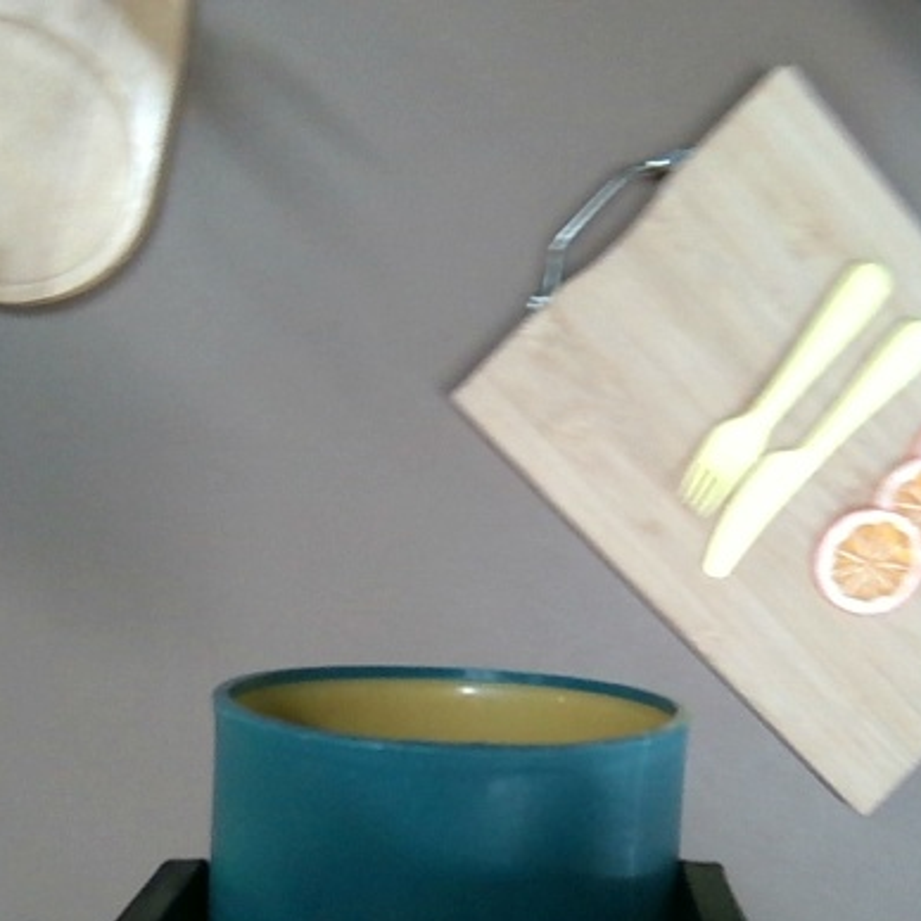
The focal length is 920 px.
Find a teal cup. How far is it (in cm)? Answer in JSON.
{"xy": [447, 843], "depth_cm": 11.0}
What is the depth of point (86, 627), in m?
0.465
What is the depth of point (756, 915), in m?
0.532
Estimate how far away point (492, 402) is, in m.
0.462
